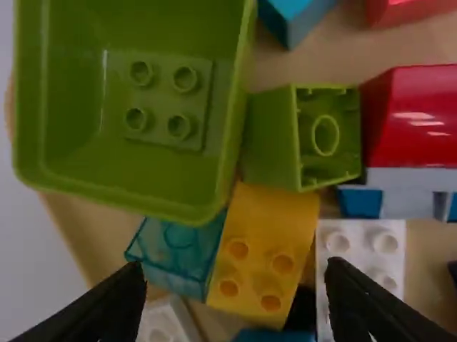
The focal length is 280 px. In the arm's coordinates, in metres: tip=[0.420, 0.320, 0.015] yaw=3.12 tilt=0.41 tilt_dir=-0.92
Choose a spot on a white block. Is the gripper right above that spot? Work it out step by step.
White block: pixel (360, 259)
Where the gripper would land: (244, 258)
Error right in the picture ≈ 0.043 m
Error up in the picture ≈ -0.001 m
Picture right, in the arm's axes = (cos(yaw), sin(yaw)) = (cos(3.12), sin(3.12)) = (-1.000, 0.022)
Picture up, in the arm's axes = (-sin(yaw), cos(yaw)) = (-0.022, -1.000)
Move = error right · picture right + error up · picture up = 0.043 · (-1.000, 0.022) + (-0.001) · (-0.022, -1.000) = (-0.043, 0.002) m
Target = tip + move = (0.420, 0.320) + (-0.043, 0.002) = (0.377, 0.322) m
Length of the move = √((-0.043)² + 0.002²) = 0.043 m
Lined up (within 0.02 m)? 0.043 ≥ 0.02, so no
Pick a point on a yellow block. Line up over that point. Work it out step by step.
Yellow block: pixel (270, 250)
Where the gripper would land: (244, 258)
Error right in the picture ≈ 0.009 m
Error up in the picture ≈ 0.003 m
Picture right, in the arm's axes = (cos(yaw), sin(yaw)) = (cos(3.12), sin(3.12)) = (-1.000, 0.022)
Picture up, in the arm's axes = (-sin(yaw), cos(yaw)) = (-0.022, -1.000)
Move = error right · picture right + error up · picture up = 0.009 · (-1.000, 0.022) + 0.003 · (-0.022, -1.000) = (-0.009, -0.003) m
Target = tip + move = (0.420, 0.320) + (-0.009, -0.003) = (0.411, 0.317) m
Length of the move = √((-0.009)² + (-0.003)²) = 0.009 m
Already lined up (within 0.02 m)? 0.009 < 0.02, so yes
